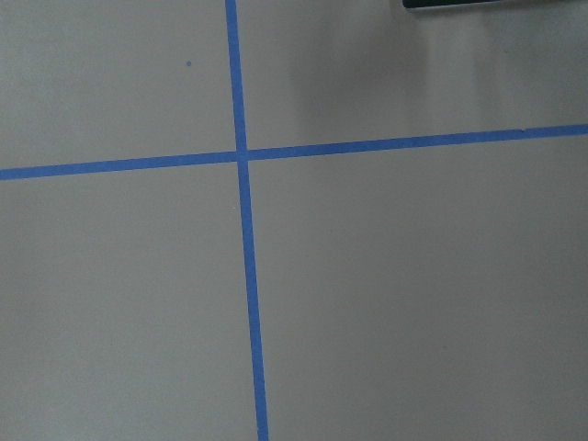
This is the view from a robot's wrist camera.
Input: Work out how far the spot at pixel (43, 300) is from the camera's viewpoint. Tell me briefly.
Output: It's about 40.3 cm away.
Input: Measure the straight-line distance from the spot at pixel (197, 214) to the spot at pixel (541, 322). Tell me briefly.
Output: Around 34.2 cm, point to point.
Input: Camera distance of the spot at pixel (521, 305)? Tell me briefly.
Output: Roughly 40.3 cm.
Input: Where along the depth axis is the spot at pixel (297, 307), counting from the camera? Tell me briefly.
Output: Its depth is about 40.3 cm.
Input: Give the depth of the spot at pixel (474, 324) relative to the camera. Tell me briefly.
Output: 40.3 cm from the camera.
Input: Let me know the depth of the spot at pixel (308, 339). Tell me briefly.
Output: I'd say 40.3 cm.
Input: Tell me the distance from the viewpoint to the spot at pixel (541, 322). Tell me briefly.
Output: I'd say 40.3 cm.
